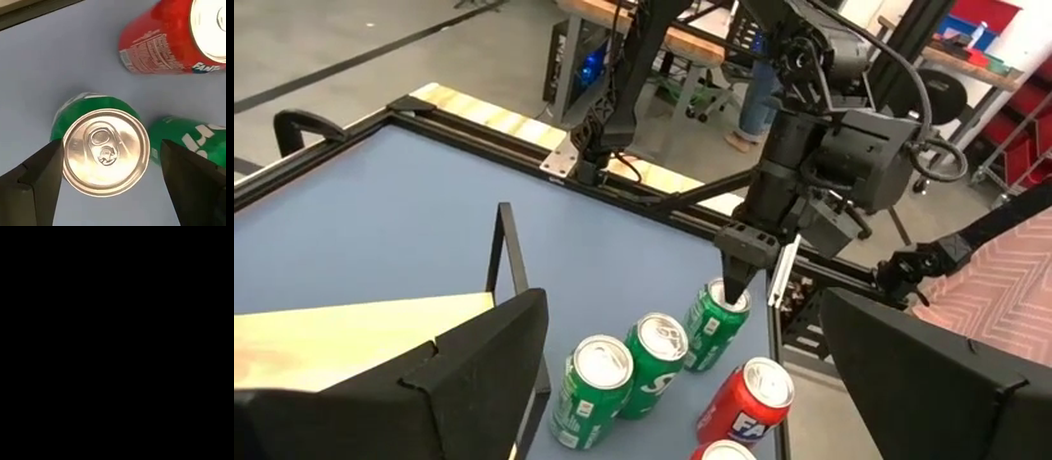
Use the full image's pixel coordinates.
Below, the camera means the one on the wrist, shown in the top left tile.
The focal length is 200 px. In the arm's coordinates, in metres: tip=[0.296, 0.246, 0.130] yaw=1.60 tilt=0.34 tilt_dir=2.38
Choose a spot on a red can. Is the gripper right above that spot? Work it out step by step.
Red can: pixel (192, 37)
Where the gripper would land: (113, 148)
Offset right in the picture ≈ 0.047 m
Offset up in the picture ≈ 0.061 m
Picture right, in the arm's axes = (cos(yaw), sin(yaw)) = (cos(1.60), sin(1.60)) = (-0.029, 1.000)
Picture up, in the arm's axes = (-sin(yaw), cos(yaw)) = (-1.000, -0.029)
Move = offset right * picture right + offset up * picture up = 0.047 * (-0.029, 1.000) + 0.061 * (-1.000, -0.029) = (-0.062, 0.045) m
New position = tip + move = (0.296, 0.246) + (-0.062, 0.045) = (0.234, 0.291) m
Distance to move = sqrt((-0.062)^2 + 0.045^2) = 0.077 m
Lined up (within 0.02 m)? 0.077 >= 0.02, so no
